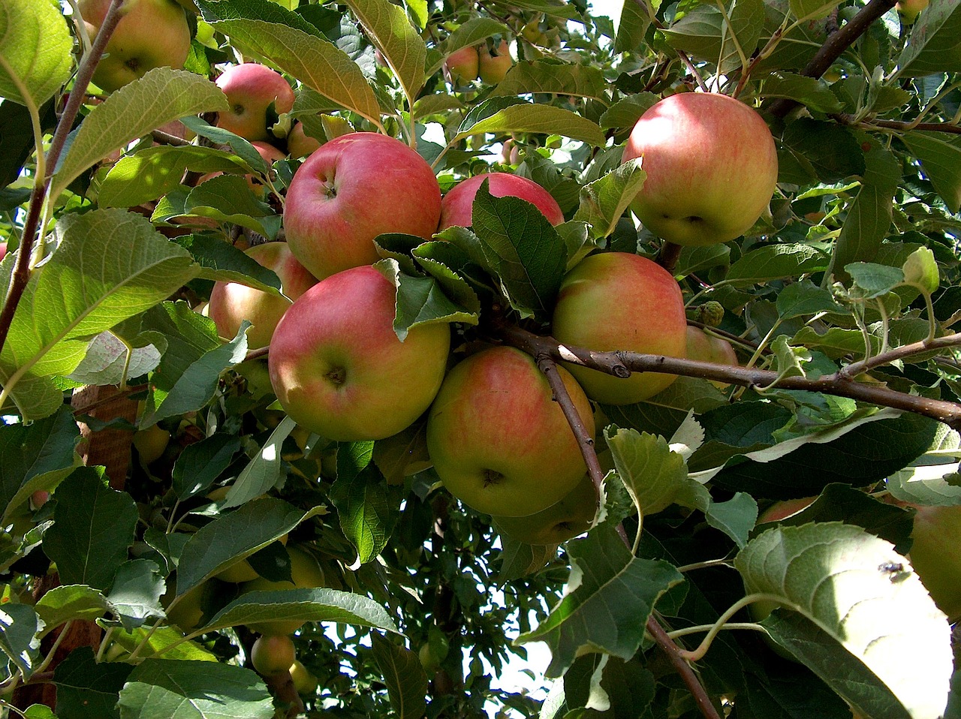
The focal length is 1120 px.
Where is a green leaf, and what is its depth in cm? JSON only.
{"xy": [302, 609], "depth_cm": 47.5}
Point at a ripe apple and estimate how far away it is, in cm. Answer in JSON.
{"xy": [354, 359], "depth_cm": 49.5}
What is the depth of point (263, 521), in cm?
53.7
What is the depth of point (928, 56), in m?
0.651
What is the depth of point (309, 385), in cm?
50.7
